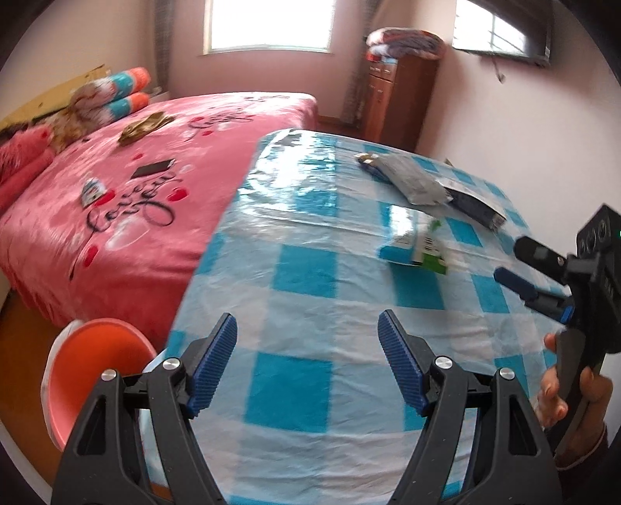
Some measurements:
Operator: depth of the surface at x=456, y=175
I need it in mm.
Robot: 454 mm
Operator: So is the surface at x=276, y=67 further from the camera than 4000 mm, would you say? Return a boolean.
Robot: false
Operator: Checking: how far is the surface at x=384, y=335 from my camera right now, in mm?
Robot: 106 mm
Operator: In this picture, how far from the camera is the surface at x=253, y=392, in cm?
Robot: 14.1 cm
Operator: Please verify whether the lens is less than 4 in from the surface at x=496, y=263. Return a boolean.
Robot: false
